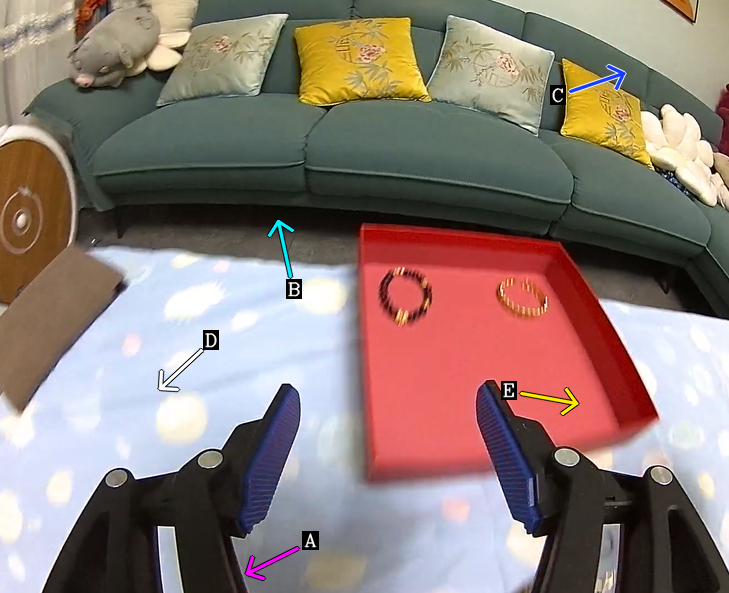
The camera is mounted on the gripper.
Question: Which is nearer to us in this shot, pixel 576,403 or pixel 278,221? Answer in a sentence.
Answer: That would be pixel 576,403.

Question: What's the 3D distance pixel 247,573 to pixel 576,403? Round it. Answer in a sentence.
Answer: I'd say 12 inches.

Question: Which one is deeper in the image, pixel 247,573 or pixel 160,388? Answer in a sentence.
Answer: Pixel 160,388, it's more distant.

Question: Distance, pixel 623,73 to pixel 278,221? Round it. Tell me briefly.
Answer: roughly 64 inches

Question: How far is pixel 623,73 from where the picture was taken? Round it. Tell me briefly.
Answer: Roughly 39 inches from the viewpoint.

